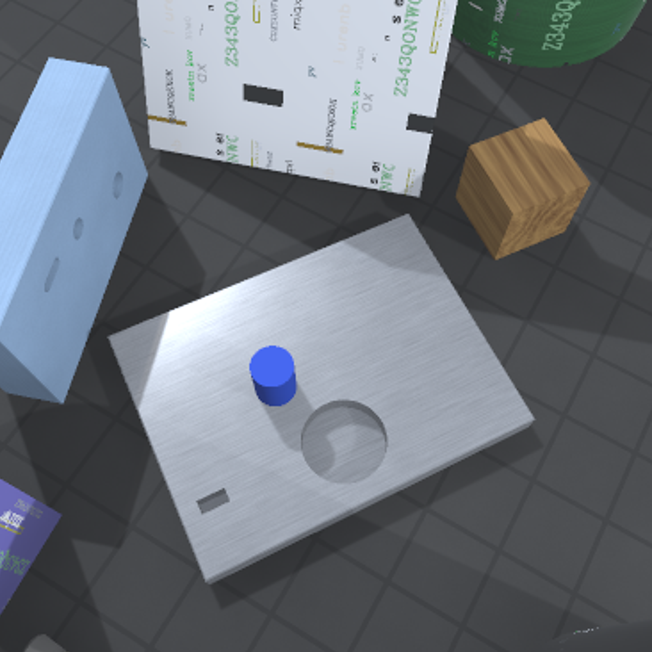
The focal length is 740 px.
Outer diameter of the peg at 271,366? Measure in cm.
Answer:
1.4
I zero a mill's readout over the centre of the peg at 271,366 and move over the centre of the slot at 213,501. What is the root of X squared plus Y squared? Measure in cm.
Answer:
4.4
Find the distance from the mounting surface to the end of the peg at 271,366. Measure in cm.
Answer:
1.9
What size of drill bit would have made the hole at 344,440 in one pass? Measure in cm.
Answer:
2.9
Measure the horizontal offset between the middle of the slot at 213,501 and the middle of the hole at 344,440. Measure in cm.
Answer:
4.7
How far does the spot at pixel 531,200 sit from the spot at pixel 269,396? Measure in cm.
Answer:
11.5
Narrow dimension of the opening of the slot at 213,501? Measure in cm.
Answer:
0.5
